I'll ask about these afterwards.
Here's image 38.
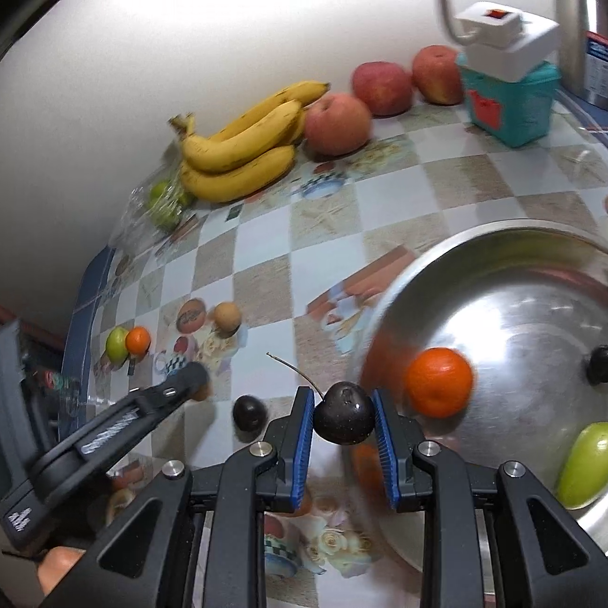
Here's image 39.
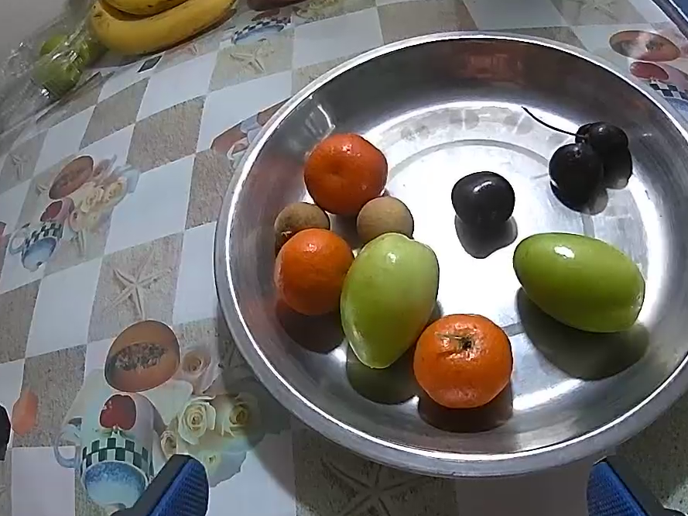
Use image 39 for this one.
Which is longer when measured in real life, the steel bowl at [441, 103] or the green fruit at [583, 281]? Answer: steel bowl
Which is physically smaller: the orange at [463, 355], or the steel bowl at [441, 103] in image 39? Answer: orange
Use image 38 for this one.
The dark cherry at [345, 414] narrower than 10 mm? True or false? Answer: false
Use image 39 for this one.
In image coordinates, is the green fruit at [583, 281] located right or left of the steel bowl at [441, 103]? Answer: right
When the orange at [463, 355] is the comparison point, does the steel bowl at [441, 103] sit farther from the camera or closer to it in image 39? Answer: farther
